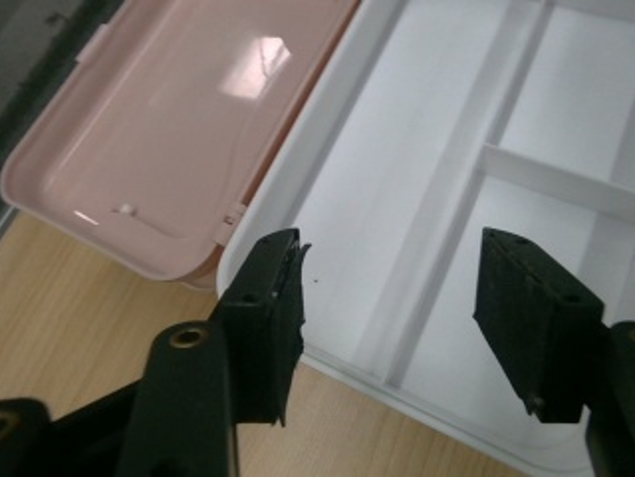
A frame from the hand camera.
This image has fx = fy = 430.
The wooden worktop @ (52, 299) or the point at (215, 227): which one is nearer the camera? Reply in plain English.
The point at (215, 227).

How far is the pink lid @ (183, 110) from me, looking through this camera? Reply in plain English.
Close to 25.9 centimeters.

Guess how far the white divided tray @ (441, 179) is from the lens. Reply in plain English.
The white divided tray @ (441, 179) sits about 19.5 centimeters away.

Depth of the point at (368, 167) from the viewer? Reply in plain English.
The point at (368, 167) sits about 20.4 centimeters away.

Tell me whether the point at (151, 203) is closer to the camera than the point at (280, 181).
Nope

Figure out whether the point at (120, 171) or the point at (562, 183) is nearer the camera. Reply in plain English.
The point at (562, 183), it seems.

